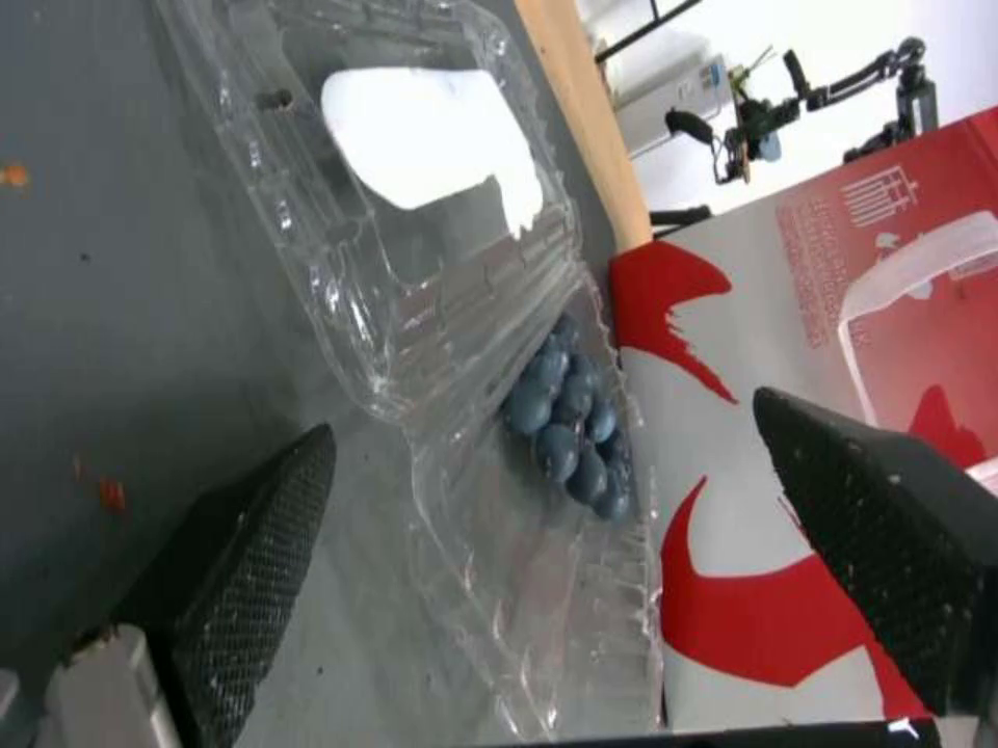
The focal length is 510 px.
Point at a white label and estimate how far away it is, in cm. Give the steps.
Position in the image: (421, 136)
Edges: (429, 204), (433, 70)
Apparent size = sqrt((433 - 429)^2 + (204 - 70)^2) = 134 px
Actual size ≈ 5.9 cm
Depth = focal length * actual size / apparent size = 510 * 5.9 / 134 = 22.5 cm
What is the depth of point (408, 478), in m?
0.166
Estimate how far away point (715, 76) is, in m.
2.759
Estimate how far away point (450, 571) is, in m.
0.176
